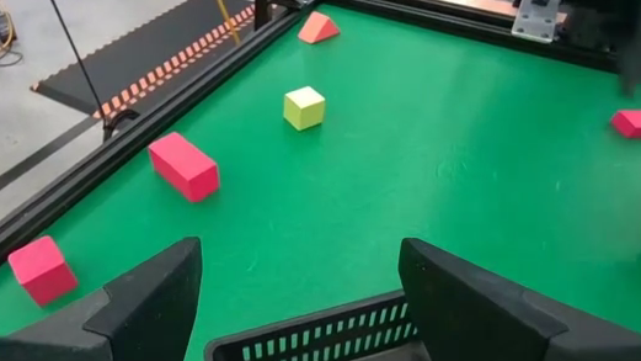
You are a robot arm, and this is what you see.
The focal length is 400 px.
Suppose the picture is rotated 180 degrees. Which side of the gripper would the pink block at 42,271 then be on, right or left? -> right
Numbering the items starting from the image's left edge, which gets number 1, the red block at 186,168 or the pink block at 42,271? -> the pink block
Which way should the gripper move sideways to bump into the red block at 186,168, right or left, from the camera's view? -> left
Trimming the picture strip by strip from its top, does the red block at 186,168 survive longer than the pink block at 42,271? -> no
If the image is covered over from the top downward, is the red block at 186,168 hidden before the pink block at 42,271? -> yes
